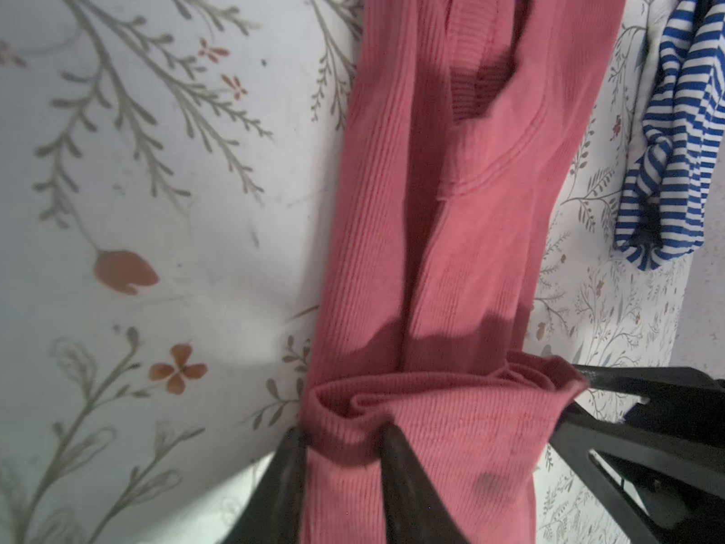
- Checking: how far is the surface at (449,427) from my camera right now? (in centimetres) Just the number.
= 9.8
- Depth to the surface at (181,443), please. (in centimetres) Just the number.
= 7.7
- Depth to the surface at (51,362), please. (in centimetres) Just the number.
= 6.1
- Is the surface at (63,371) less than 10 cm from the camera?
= Yes
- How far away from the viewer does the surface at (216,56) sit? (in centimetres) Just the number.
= 7.1
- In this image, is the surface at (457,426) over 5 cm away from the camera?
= Yes
